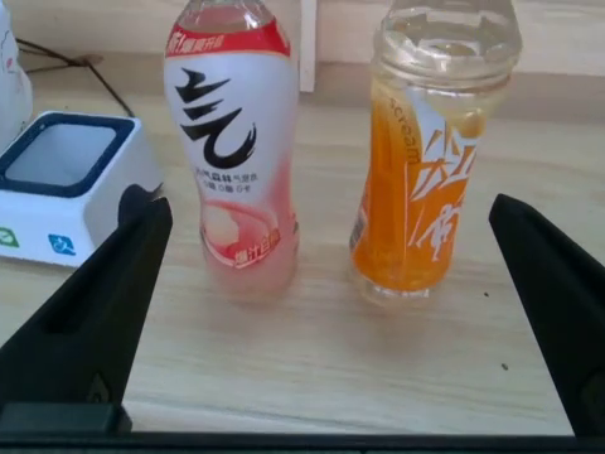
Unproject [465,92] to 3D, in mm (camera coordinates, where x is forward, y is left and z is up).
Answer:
(172, -68, 56)

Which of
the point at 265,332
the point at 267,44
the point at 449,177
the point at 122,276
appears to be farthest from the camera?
the point at 265,332

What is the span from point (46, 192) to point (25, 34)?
49.7 centimetres

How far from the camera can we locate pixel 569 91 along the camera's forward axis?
1.594 ft

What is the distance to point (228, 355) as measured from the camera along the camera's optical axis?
25.8 cm

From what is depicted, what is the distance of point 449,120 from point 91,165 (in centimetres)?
24.8

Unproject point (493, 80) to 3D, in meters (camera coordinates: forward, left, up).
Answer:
(0.165, -0.077, 0.059)

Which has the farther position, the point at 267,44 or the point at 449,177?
the point at 449,177

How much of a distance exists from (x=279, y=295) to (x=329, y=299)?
3.5cm

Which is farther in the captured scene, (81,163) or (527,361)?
(81,163)

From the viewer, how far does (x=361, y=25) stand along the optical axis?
529 mm

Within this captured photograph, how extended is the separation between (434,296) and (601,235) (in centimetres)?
16.3

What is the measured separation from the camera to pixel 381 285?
0.874 feet

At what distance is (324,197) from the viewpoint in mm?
363

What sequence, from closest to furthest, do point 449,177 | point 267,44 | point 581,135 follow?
point 267,44 < point 449,177 < point 581,135

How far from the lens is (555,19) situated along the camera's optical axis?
49.3 centimetres

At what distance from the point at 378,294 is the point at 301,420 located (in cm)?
9.3

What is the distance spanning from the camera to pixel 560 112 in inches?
17.93

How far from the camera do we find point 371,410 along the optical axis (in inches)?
9.09

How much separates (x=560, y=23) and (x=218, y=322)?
1.742 ft

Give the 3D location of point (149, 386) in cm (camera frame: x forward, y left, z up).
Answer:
(24.4, 9.1, -9.5)

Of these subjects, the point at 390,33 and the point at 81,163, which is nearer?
the point at 390,33

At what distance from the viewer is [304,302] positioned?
0.934 ft
